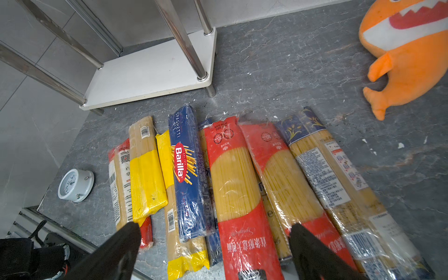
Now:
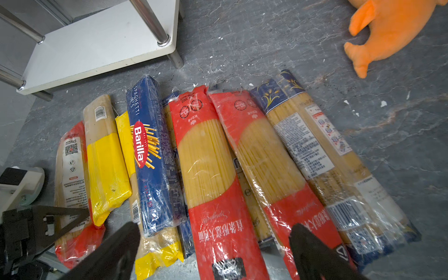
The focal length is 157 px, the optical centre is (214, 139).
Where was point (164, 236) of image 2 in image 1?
[193, 243]
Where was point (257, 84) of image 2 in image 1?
[281, 117]
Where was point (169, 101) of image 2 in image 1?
[204, 126]
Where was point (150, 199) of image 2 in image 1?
[187, 209]
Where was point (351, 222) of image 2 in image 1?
[365, 252]
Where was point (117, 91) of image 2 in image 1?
[157, 112]
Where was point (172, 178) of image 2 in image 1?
[206, 194]
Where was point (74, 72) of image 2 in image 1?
[126, 96]
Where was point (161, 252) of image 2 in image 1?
[191, 257]
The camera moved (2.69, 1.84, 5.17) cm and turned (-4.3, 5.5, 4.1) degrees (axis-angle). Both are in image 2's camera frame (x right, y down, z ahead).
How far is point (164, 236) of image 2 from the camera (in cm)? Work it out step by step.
Match in image 1: (193, 243)
Lens distortion: small, but non-square pixels can throw off triangulation
Estimated depth ≈ 25.6 cm
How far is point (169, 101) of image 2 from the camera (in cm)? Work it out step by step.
Match in image 1: (204, 126)
Lens distortion: small
Without the rotation = (204, 126) rotated by (4.3, -5.5, -4.1) degrees = (187, 115)
Parallax in x = 187 - 169 = 18 px
Pixels from centre = 187 - 214 = -27 px
Depth = (focal length · move right - pixels from centre · move ahead) / parallax = (157 · 2.69 - (-27) · 5.17) / 18 = (422.33 - (-139.59)) / 18 = 561.92 / 18 = 31.2 cm
